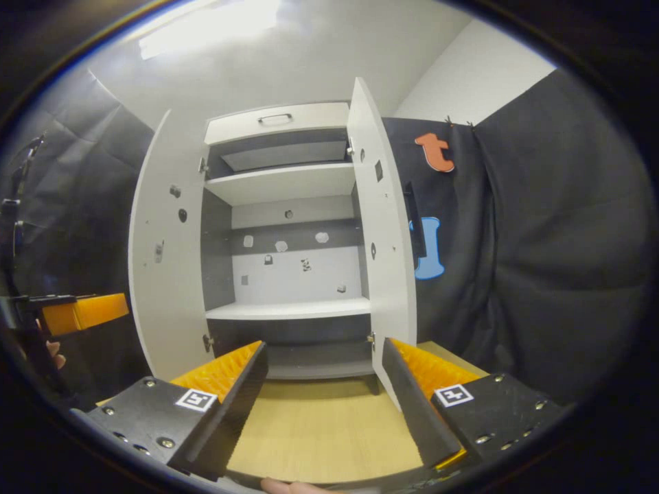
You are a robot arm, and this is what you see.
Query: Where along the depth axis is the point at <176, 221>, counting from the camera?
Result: It's about 43 centimetres away.
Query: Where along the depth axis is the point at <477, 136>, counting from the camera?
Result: It's about 88 centimetres away.
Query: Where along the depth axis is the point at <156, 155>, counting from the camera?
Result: It's about 32 centimetres away.
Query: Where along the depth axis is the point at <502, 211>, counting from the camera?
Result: It's about 82 centimetres away.
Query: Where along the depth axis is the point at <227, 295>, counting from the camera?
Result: It's about 72 centimetres away.
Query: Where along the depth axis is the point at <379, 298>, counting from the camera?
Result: It's about 45 centimetres away.
